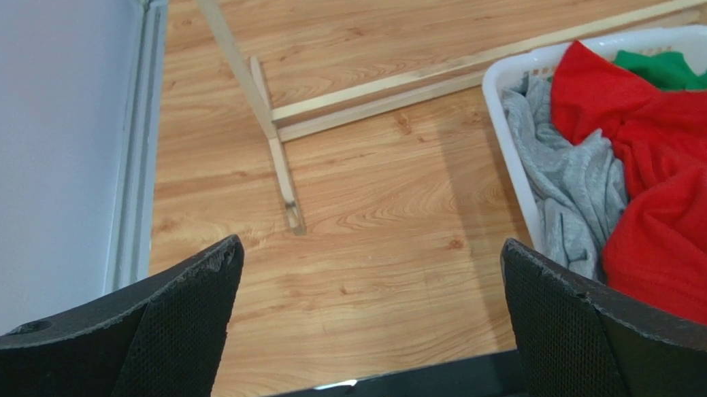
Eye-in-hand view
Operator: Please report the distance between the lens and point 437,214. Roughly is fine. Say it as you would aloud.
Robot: forty-nine centimetres
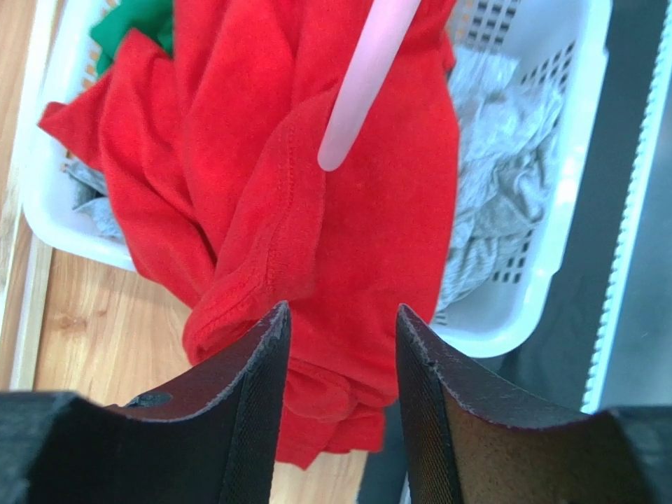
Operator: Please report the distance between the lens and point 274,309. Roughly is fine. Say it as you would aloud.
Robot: fourteen centimetres
